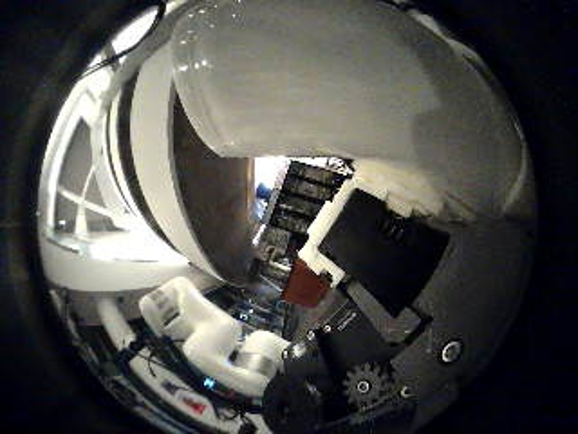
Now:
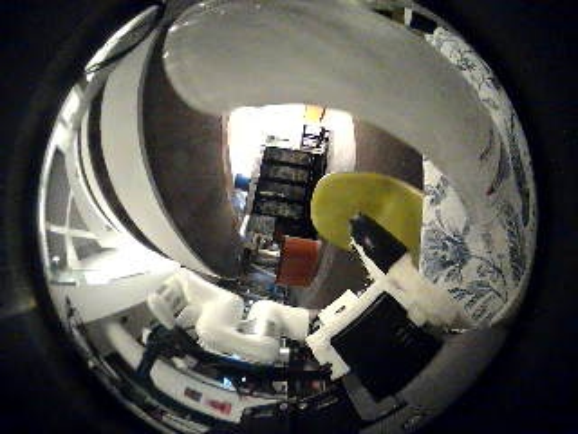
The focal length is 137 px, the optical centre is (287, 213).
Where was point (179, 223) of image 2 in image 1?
[195, 223]
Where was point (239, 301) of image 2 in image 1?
[235, 326]
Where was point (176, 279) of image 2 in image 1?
[174, 287]
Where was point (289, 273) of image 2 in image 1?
[296, 292]
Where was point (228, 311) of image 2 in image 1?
[222, 336]
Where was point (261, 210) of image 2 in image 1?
[277, 223]
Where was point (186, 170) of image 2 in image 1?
[211, 173]
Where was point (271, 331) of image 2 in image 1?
[265, 368]
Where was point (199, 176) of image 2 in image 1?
[222, 180]
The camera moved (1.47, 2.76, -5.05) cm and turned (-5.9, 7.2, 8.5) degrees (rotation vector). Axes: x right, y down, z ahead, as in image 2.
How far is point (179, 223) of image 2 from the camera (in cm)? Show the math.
Match in image 1: (195, 223)
Lens distortion: too large to triangulate
Depth by eye ~ 172.1 cm
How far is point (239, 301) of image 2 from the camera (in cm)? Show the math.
Match in image 1: (235, 326)
Lens distortion: too large to triangulate
Depth by eye ~ 31.9 cm
